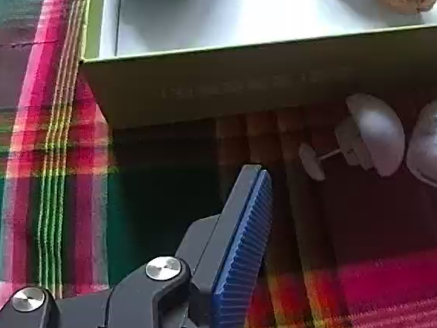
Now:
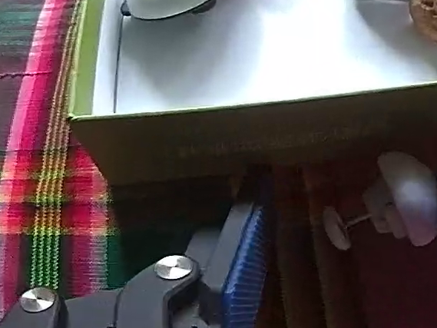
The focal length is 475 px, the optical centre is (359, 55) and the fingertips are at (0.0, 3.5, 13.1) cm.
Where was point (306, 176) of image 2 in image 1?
[280, 119]
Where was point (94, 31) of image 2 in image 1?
out of view
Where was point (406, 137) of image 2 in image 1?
[367, 83]
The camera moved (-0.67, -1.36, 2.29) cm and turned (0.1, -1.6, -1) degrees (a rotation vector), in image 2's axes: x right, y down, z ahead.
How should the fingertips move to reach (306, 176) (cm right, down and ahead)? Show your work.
Same point in image 1: (280, 119)
Lens distortion: small
Corrected for the turn = (280, 119) rotated by (-0.1, 1.6, 1) degrees = (292, 118)
Parallax in y = 118 - 176 = -58 px
Pixels from centre = 118 - 55 = 63 px
Depth = (focal length · move down - pixels from centre · move ahead) / parallax = (475 · (-1.36) - 63 · 2.29) / (-58) = (-646 - 144.27) / (-58) = -790.27 / (-58) = 13.6 cm
Right of the camera ≈ -1.6 cm
Down from the camera ≈ 3.6 cm
From the fingertips = (right, down, depth) - fingertips = (-1.6, 3.6, 13.6) - (0.0, 3.5, 13.1) = (-1.6, 0.1, 0.5) cm
Between the fingers? maybe
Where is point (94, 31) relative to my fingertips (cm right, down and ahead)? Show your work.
Same point in image 1: out of view, so can't triangulate
Estimated depth ≈ 11.7 cm
Right of the camera ≈ -7.4 cm
Down from the camera ≈ -0.7 cm
From the fingertips = (right, down, depth) - fingertips = (-7.4, -0.7, 11.7) - (0.0, 3.5, 13.1) = (-7.4, -4.2, -1.4) cm
Between the fingers? no
